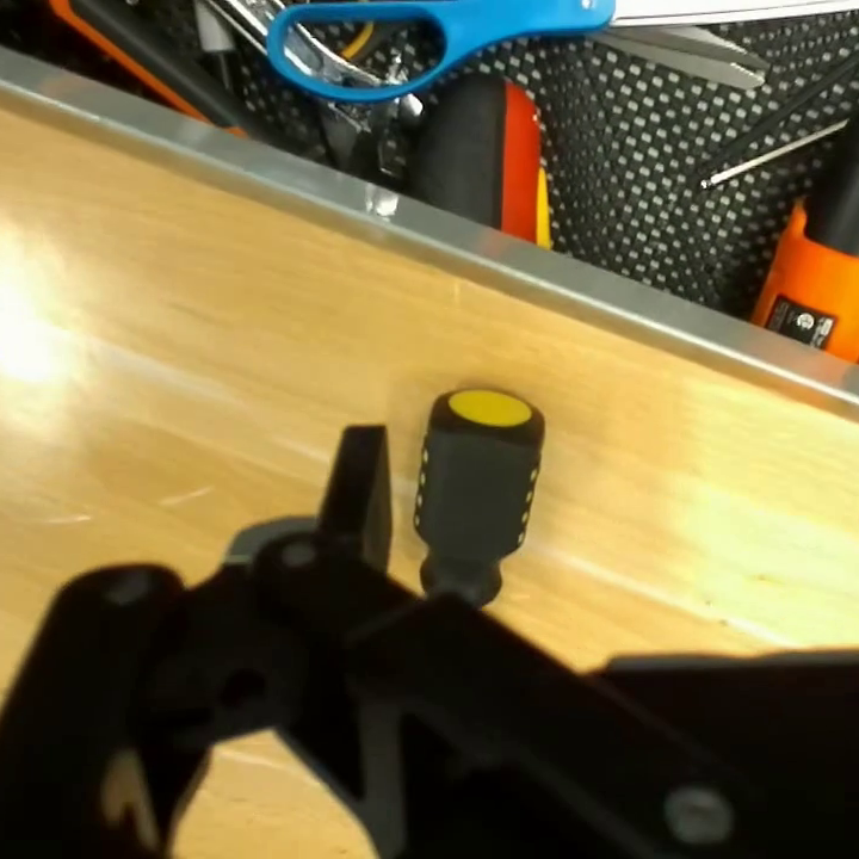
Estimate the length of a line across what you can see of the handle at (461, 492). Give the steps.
Physical size ≈ 3.1 cm
Endpoints: (419, 483), (531, 507)
Size in pixels = √((531 - 419)² + (507 - 483)²) = 115 px
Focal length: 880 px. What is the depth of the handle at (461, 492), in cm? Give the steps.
Distance from the camera = focal length · physical size / size in pixels = 880 · 3.1 / 115 = 23.7 cm
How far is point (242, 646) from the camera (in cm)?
10.1
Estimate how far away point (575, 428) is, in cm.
26.0
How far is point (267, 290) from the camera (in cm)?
24.8
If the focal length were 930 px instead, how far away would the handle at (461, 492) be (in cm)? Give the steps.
Distance from the camera = focal length · physical size / size in pixels = 930 · 3.1 / 115 = 25.1 cm
